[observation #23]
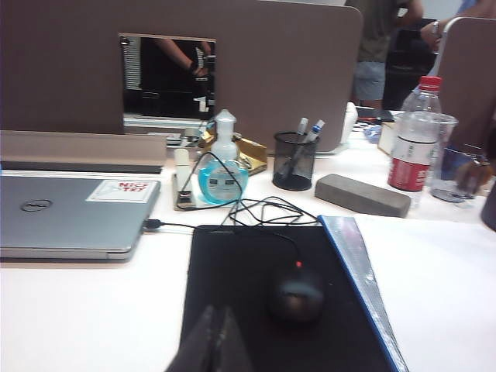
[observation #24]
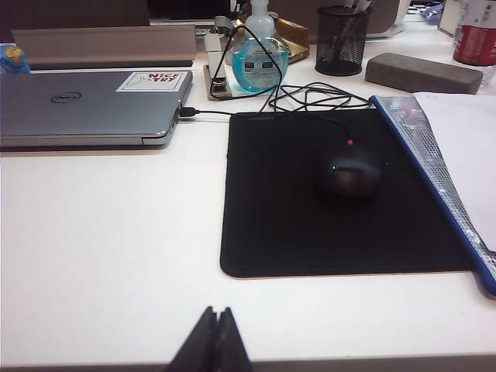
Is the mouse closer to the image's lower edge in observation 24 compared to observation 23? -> no
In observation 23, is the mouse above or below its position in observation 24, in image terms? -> below
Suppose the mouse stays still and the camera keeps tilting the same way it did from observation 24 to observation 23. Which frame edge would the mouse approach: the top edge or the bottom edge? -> the bottom edge
